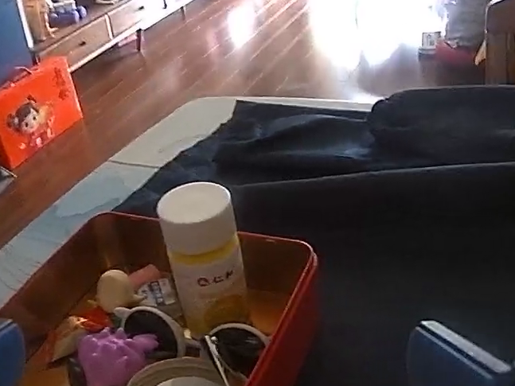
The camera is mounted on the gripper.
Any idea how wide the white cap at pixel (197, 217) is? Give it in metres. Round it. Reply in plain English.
My estimate is 0.04 metres.

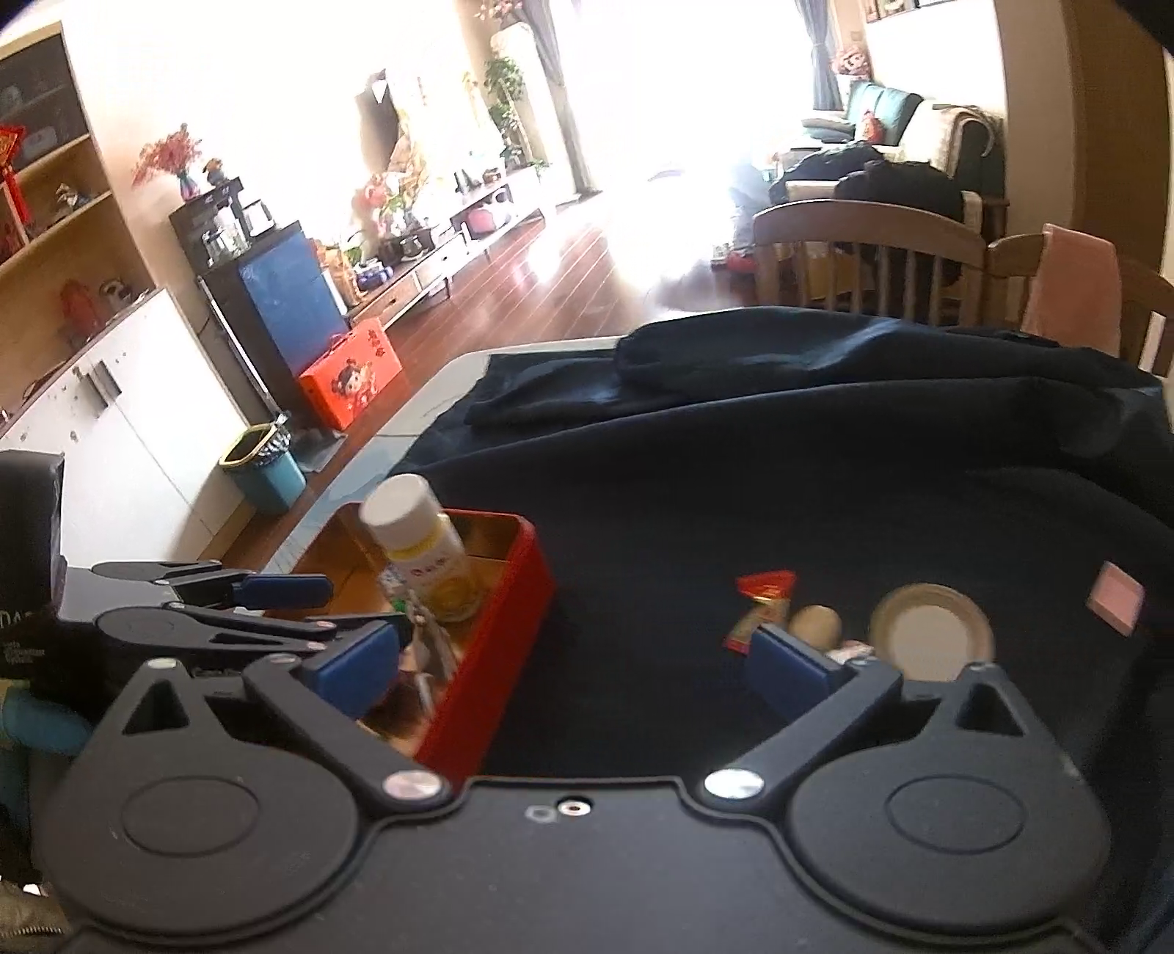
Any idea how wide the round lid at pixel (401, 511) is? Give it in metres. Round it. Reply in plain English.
My estimate is 0.04 metres.

